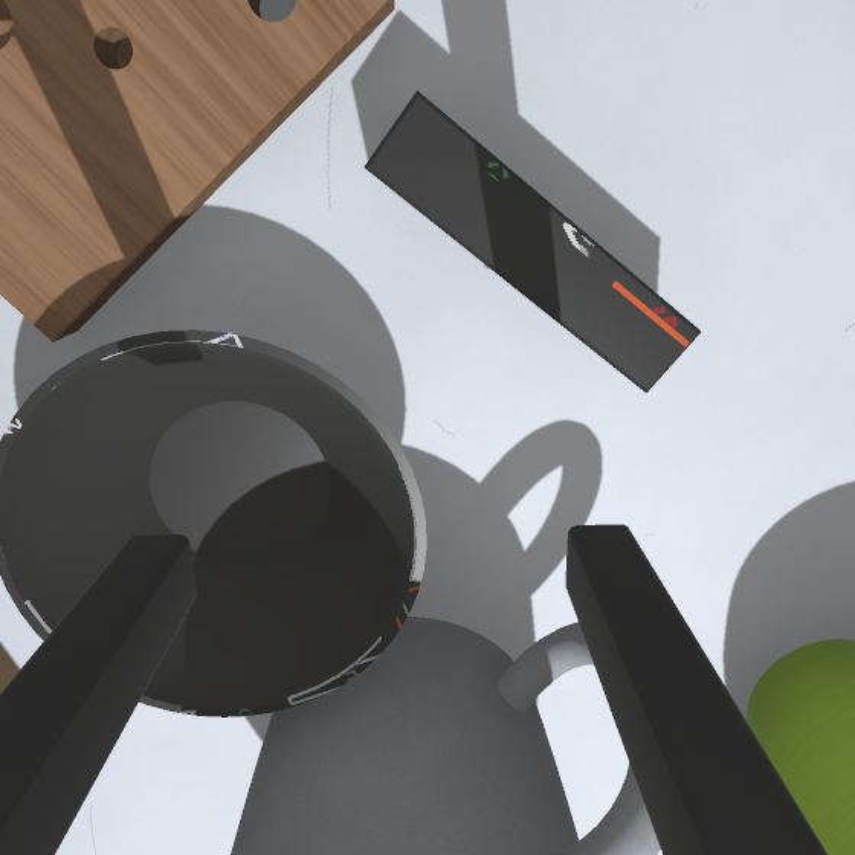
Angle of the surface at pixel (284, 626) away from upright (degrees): 38
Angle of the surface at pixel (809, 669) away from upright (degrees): 16
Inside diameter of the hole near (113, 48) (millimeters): 7
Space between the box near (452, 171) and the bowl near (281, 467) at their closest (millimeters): 35
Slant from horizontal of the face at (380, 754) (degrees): 89
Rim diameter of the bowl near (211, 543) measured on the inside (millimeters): 87
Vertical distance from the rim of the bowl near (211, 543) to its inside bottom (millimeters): 29
